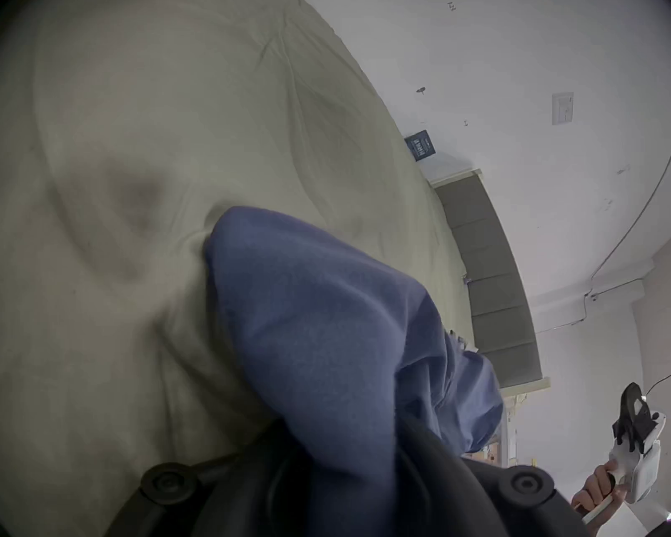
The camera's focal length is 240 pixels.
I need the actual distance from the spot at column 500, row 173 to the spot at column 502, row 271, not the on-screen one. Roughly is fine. The Euclidean distance from the spot at column 500, row 173 to the spot at column 502, row 271 measures 77 centimeters.
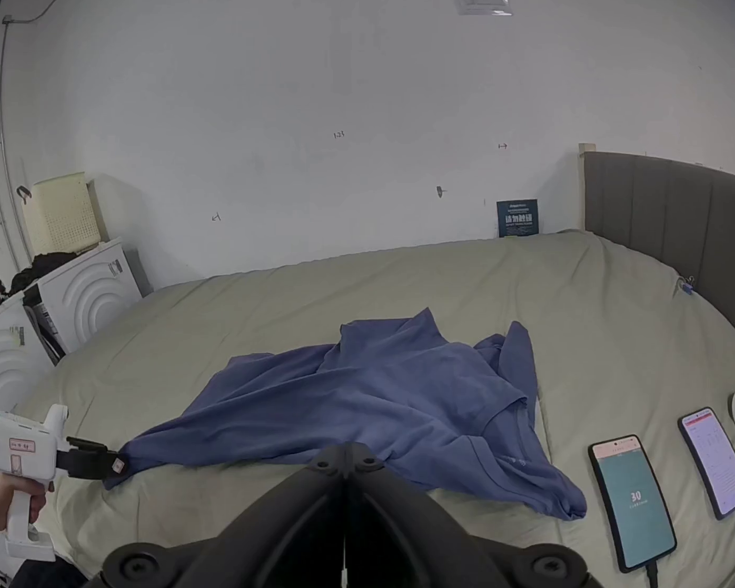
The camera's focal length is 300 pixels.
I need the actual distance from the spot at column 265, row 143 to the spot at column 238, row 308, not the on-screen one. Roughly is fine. The Euclidean distance from the spot at column 265, row 143 to the spot at column 238, row 308 measures 71 centimeters.
